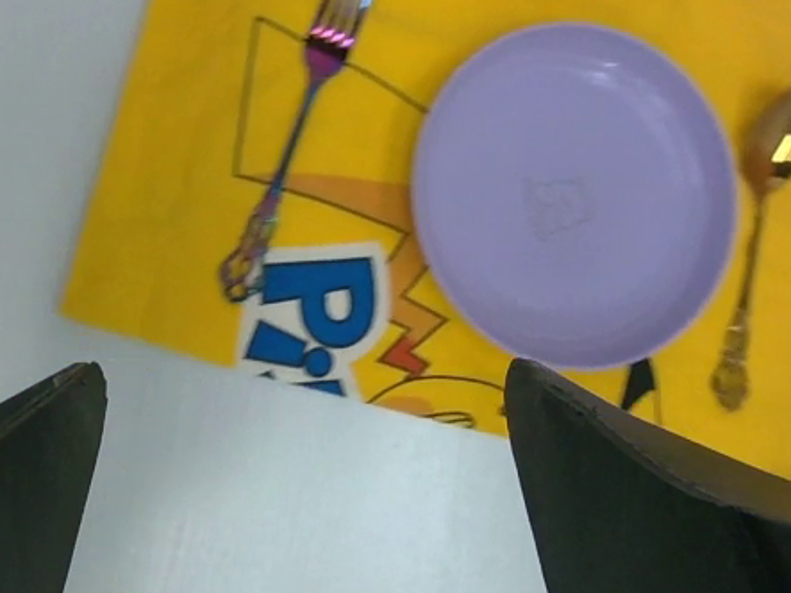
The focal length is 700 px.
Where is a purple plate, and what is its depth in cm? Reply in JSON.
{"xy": [577, 200], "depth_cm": 41.7}
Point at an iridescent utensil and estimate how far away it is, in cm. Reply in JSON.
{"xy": [782, 138], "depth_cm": 41.9}
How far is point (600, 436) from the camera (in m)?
0.10
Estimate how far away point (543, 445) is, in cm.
12.5
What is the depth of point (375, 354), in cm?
40.0
